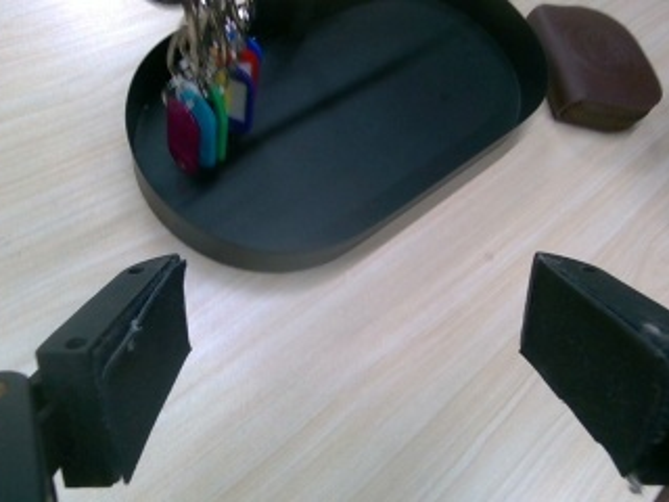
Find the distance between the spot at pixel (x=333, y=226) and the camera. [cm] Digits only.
25.9
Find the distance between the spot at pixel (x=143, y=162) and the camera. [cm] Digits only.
24.1
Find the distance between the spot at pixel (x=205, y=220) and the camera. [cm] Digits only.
23.8
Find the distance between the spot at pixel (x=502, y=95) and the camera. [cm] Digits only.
34.0
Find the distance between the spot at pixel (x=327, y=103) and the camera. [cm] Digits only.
29.1
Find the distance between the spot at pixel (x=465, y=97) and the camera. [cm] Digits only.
32.8
